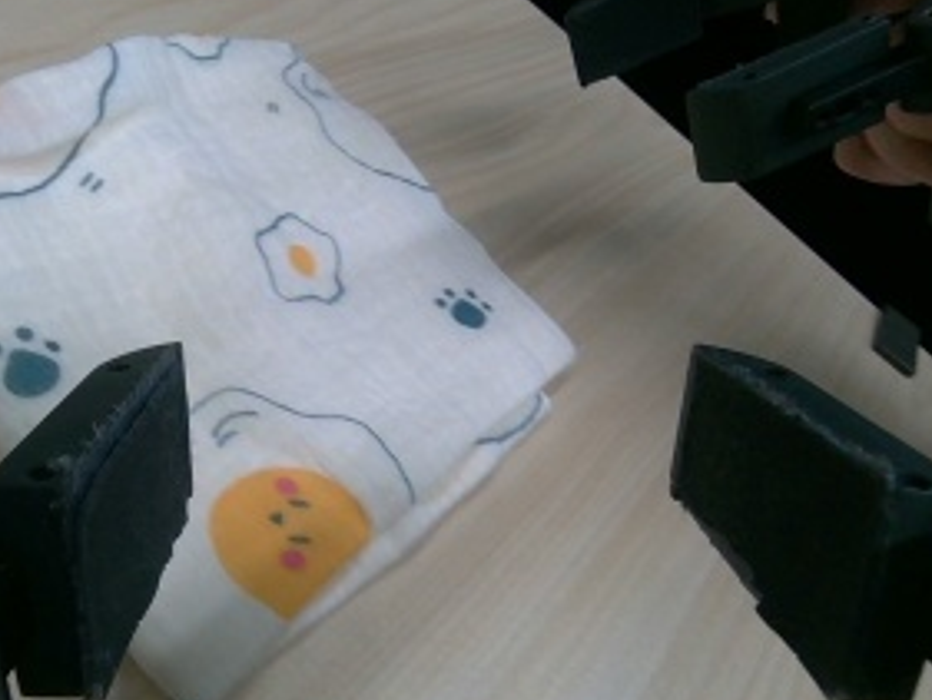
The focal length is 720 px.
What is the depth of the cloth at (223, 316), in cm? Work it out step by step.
Actual size ≈ 14.4 cm
Edges: (49, 67), (393, 559)
Apparent size = √((393 - 49)² + (559 - 67)²) = 600 px
Distance from the camera = focal length × actual size / apparent size = 720 × 14.4 / 600 = 17.3 cm
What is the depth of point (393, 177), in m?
0.226
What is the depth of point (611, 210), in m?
0.305
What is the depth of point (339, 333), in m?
0.187
